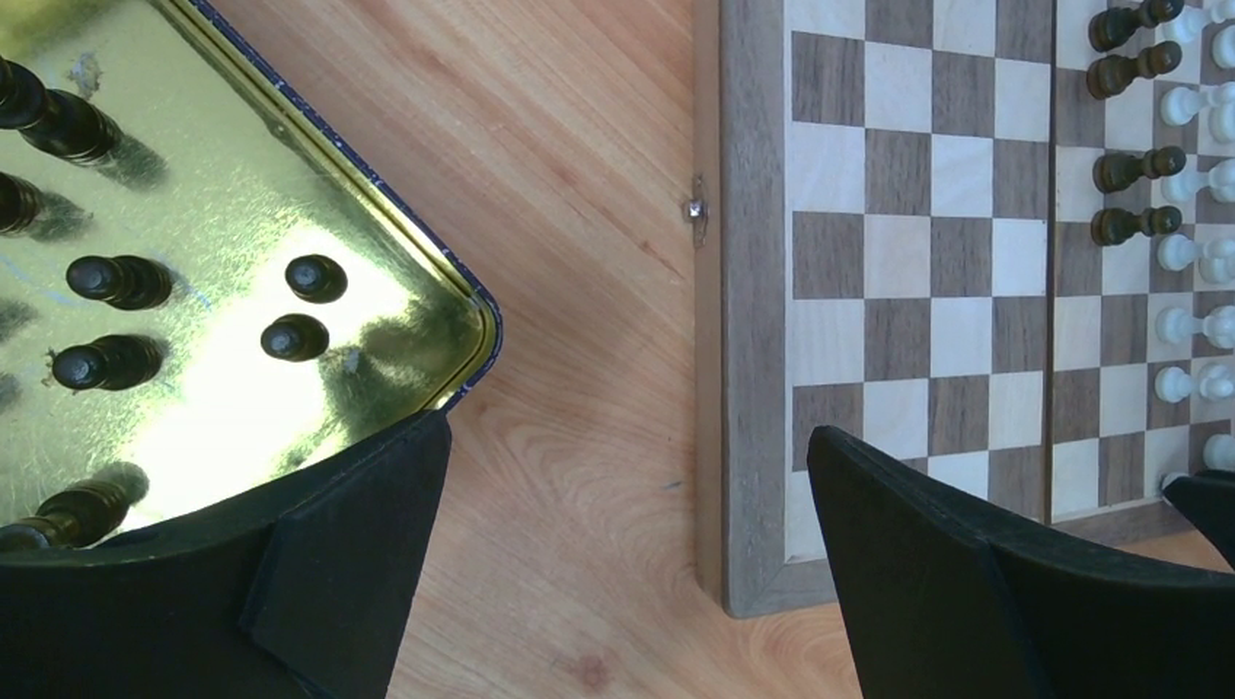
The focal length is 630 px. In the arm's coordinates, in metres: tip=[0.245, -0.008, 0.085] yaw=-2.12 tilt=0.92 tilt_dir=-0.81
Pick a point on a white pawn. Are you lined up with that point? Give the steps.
White pawn: pixel (1177, 326)
Where the gripper would land if lowered vertically: (556, 406)
Error right in the picture ≈ 0.270 m
Error up in the picture ≈ 0.036 m
Picture right, in the arm's axes = (cos(yaw), sin(yaw)) = (cos(-2.12), sin(-2.12)) = (-0.522, -0.853)
Picture up, in the arm's axes = (-sin(yaw), cos(yaw)) = (0.853, -0.522)
Move = error right × picture right + error up × picture up = 0.270 × (-0.522, -0.853) + 0.036 × (0.853, -0.522) = (-0.110, -0.249) m
Goal = tip + move = (0.245, -0.008) + (-0.110, -0.249) = (0.135, -0.257) m
Length of the move = √((-0.110)² + (-0.249)²) = 0.272 m
Lined up (within 0.02 m)? 0.272 ≥ 0.02, so no
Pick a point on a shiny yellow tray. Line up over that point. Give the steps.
Shiny yellow tray: pixel (264, 195)
Where the gripper would land if lowered vertically: (556, 406)
Error right in the picture ≈ -0.092 m
Error up in the picture ≈ 0.064 m
Picture right, in the arm's axes = (cos(yaw), sin(yaw)) = (cos(-2.12), sin(-2.12)) = (-0.522, -0.853)
Picture up, in the arm's axes = (-sin(yaw), cos(yaw)) = (0.853, -0.522)
Move = error right × picture right + error up × picture up = -0.092 × (-0.522, -0.853) + 0.064 × (0.853, -0.522) = (0.103, 0.045) m
Goal = tip + move = (0.245, -0.008) + (0.103, 0.045) = (0.348, 0.037) m
Length of the move = √(0.103² + 0.045²) = 0.112 m
Lined up to begin with (within 0.02 m)? 0.112 ≥ 0.02, so no
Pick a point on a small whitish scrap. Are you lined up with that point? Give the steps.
Small whitish scrap: pixel (88, 72)
Where the gripper would land if lowered vertically: (556, 406)
Error right in the picture ≈ -0.135 m
Error up in the picture ≈ 0.093 m
Picture right, in the arm's axes = (cos(yaw), sin(yaw)) = (cos(-2.12), sin(-2.12)) = (-0.522, -0.853)
Picture up, in the arm's axes = (-sin(yaw), cos(yaw)) = (0.853, -0.522)
Move = error right × picture right + error up × picture up = -0.135 × (-0.522, -0.853) + 0.093 × (0.853, -0.522) = (0.150, 0.067) m
Goal = tip + move = (0.245, -0.008) + (0.150, 0.067) = (0.395, 0.059) m
Length of the move = √(0.150² + 0.067²) = 0.164 m
Lined up (within 0.02 m)? 0.164 ≥ 0.02, so no
